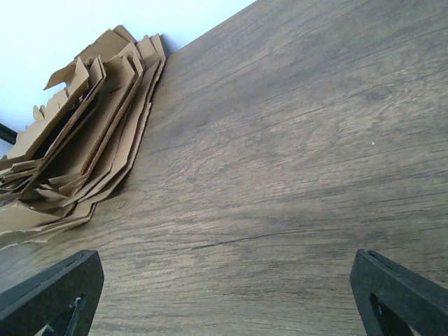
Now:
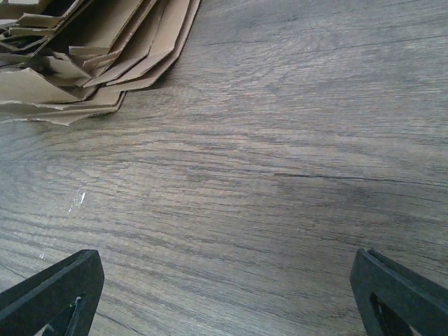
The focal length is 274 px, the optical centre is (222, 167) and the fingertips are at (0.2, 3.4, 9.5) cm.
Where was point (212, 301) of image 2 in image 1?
out of view
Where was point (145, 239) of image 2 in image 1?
[106, 326]
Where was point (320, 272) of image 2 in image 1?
[223, 324]
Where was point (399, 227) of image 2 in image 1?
[271, 272]
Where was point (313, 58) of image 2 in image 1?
[216, 150]
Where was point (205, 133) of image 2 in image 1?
[148, 225]
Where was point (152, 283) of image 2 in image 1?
out of view
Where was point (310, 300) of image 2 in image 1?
out of view
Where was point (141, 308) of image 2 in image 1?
out of view
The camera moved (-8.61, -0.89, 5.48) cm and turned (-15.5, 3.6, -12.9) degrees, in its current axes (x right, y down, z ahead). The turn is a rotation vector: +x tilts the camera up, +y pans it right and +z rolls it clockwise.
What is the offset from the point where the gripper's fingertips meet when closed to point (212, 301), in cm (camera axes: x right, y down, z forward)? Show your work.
Same point in image 1: out of view, so can't triangulate
Estimated depth ≈ 17.3 cm
Right of the camera = (x - centre x) * depth / focal length = (212 - 222) * 17.3 / 274 = -0.6 cm
Down from the camera = (y - centre y) * depth / focal length = (301 - 167) * 17.3 / 274 = 8.5 cm
From the fingertips = (right, down, depth) - fingertips = (-0.6, 8.5, 17.3) - (0.2, 3.4, 9.5) = (-0.8, 5.1, 7.8) cm
Between the fingers? no
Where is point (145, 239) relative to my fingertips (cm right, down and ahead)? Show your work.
Same point in image 1: (106, 326)
Lens distortion: small
Corrected for the turn = (106, 326) rotated by (15.5, -3.6, 12.9) degrees = (75, 214)
Disparity in x = 75 - 145 = -70 px
Pixels from centre = 75 - 222 = -147 px
Depth = (focal length * move right - pixels from centre * move ahead) / disparity = (274 * (-8.61) - (-147) * 5.48) / (-70) = (-2359.14 - (-805.56)) / (-70) = -1553.58 / (-70) = 22.2 cm
Right of the camera = (x - centre x) * depth / focal length = (145 - 222) * 22.2 / 274 = -6.2 cm
Down from the camera = (y - centre y) * depth / focal length = (239 - 167) * 22.2 / 274 = 5.8 cm
From the fingertips = (right, down, depth) - fingertips = (-6.2, 5.8, 22.2) - (0.2, 3.4, 9.5) = (-6.4, 2.4, 12.7) cm
Between the fingers? no
